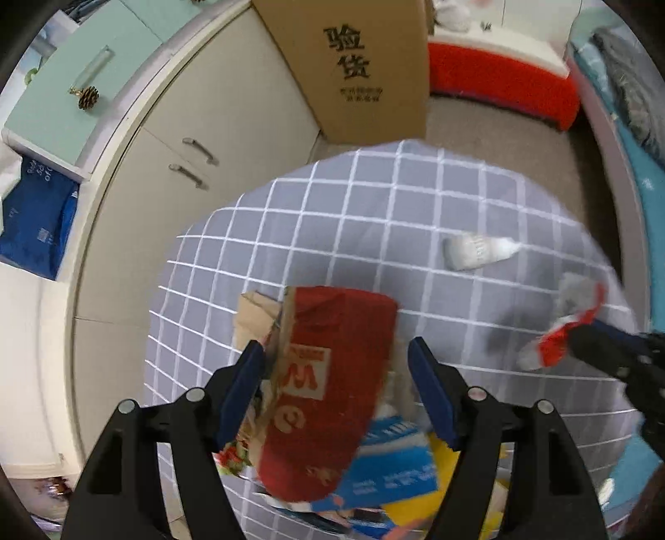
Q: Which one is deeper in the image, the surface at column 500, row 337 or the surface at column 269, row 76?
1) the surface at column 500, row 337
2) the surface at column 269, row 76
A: 2
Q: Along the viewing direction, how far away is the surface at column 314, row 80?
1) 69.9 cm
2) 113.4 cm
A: 1
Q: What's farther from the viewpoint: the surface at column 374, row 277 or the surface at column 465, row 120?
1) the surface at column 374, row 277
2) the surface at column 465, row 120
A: 2
